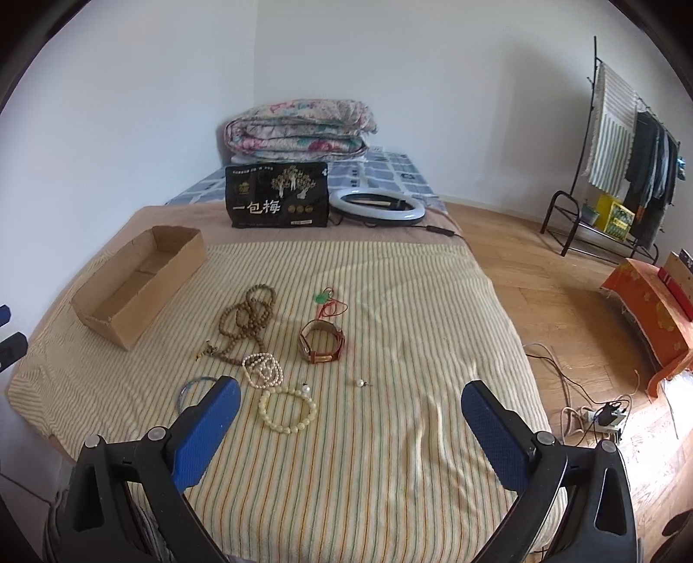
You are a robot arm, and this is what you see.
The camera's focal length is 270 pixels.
In this image, the depth of point (443,431) is roughly 0.25 metres.
The real-world distance between point (355,286) and point (277,163) is approximately 0.32 metres.
Ranking point (355,286) and point (277,163) by depth, the farther comes out as point (277,163).
The distance from point (526,141) to point (250,85) is 1.91 metres.
From the lens, point (361,98) is about 1.31 metres away.
